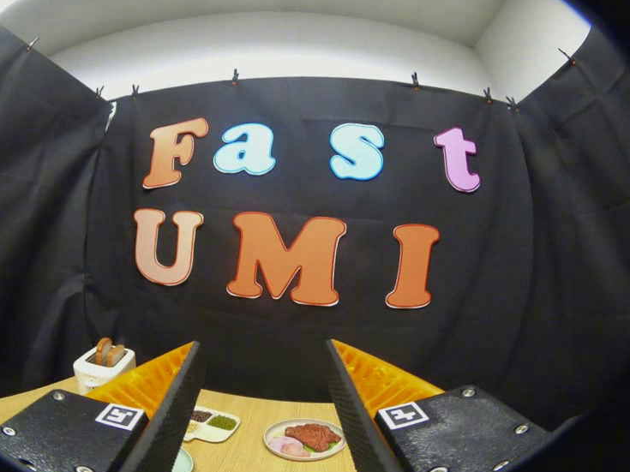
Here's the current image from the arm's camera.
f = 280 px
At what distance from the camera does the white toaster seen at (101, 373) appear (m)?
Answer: 0.416
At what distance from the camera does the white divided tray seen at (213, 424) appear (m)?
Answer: 0.522
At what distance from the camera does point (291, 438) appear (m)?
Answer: 0.499
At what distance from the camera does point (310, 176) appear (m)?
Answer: 0.884
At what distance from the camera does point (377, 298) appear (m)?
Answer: 0.847
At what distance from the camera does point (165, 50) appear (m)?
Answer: 1.035
